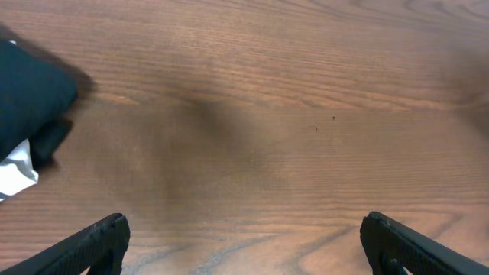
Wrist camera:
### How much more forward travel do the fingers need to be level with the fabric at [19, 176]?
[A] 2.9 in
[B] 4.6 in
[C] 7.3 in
[B] 4.6 in

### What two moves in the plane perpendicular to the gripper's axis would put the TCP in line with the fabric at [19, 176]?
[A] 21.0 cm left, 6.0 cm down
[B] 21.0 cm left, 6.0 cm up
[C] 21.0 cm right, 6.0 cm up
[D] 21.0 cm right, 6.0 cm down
[A] 21.0 cm left, 6.0 cm down

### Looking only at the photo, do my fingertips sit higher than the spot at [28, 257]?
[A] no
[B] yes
[B] yes

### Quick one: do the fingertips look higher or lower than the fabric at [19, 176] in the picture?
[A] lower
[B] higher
[A] lower

